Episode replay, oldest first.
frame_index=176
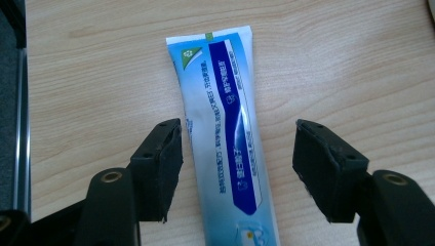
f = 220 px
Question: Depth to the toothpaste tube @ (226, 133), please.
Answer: The distance from the camera to the toothpaste tube @ (226, 133) is 122 mm.

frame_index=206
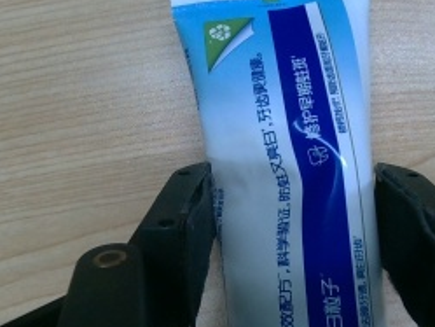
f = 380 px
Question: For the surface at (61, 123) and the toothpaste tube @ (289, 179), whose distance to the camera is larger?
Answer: As for the surface at (61, 123) and the toothpaste tube @ (289, 179), the farther away is the surface at (61, 123).

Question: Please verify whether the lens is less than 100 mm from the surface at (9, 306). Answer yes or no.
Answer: No

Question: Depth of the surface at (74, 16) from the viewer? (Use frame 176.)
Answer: From where the picture was taken, the surface at (74, 16) is about 179 mm away.

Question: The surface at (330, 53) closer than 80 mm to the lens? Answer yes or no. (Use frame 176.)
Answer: No

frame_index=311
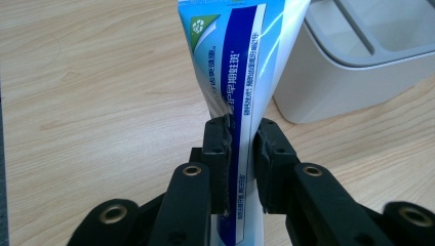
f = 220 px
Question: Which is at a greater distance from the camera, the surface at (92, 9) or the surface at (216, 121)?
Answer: Comparing the surface at (216, 121) and the surface at (92, 9), the more distant object is the surface at (92, 9).

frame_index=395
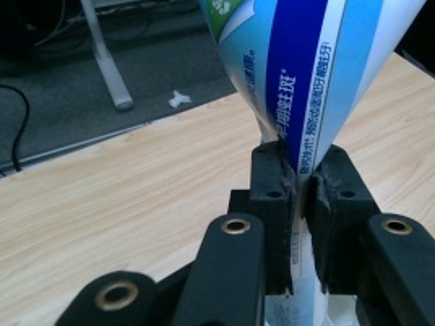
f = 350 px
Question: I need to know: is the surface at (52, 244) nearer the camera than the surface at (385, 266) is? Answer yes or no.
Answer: No

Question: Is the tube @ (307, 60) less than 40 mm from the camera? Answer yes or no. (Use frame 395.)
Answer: No

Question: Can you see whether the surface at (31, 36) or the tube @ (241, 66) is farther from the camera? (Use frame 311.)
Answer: Of the surface at (31, 36) and the tube @ (241, 66), the one farther from the camera is the surface at (31, 36).

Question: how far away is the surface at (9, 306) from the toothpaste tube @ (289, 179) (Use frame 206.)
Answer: In the real scene, the toothpaste tube @ (289, 179) and the surface at (9, 306) are separated by 99 mm, point to point.

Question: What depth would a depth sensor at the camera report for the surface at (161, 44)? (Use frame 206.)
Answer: Along the camera's viewing axis, the surface at (161, 44) is 127 mm out.

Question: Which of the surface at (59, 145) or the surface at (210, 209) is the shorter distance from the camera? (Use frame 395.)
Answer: Between the surface at (59, 145) and the surface at (210, 209), the one that comes first in depth is the surface at (210, 209).

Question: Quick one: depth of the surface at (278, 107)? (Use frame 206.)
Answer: Along the camera's viewing axis, the surface at (278, 107) is 95 mm out.

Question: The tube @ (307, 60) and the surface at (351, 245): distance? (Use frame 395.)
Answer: The estimated distance from the surface at (351, 245) to the tube @ (307, 60) is 43 mm.

